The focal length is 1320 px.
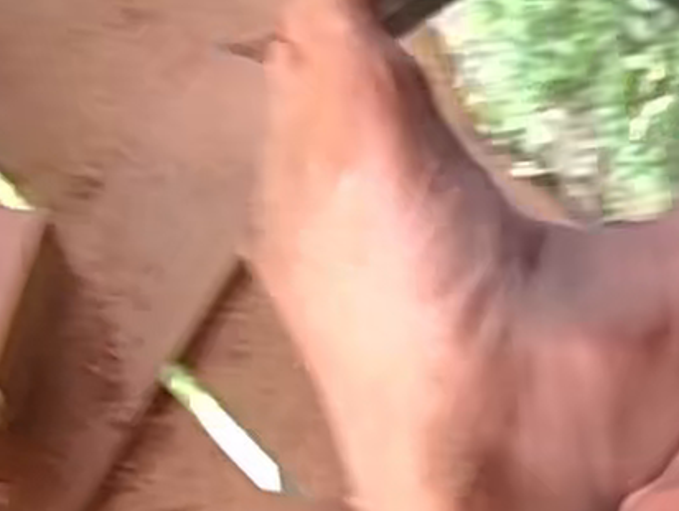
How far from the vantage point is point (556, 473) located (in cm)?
39.6

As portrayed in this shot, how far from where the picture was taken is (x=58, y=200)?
63.9 centimetres

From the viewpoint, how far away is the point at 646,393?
40.0 cm

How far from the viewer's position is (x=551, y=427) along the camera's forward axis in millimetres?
398

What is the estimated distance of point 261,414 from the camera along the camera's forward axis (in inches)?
22.72

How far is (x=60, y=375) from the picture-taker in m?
0.576

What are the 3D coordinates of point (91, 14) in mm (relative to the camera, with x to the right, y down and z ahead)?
(-134, -130, 718)

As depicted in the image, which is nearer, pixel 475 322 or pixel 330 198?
pixel 475 322

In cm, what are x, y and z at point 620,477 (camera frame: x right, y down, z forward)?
(8.5, 6.7, 39.7)

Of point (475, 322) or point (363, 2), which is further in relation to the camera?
point (363, 2)

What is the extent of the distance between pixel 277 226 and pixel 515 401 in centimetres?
12.3

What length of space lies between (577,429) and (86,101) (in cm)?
36.7

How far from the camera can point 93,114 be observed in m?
0.671

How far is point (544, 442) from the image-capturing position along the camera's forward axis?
0.397m

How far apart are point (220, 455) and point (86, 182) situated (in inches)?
6.45

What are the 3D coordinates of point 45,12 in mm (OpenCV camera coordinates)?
(-159, -131, 721)

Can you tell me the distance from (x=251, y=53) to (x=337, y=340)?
288 millimetres

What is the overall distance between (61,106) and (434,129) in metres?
0.296

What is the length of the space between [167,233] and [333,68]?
201 mm

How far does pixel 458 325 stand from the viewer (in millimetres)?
408
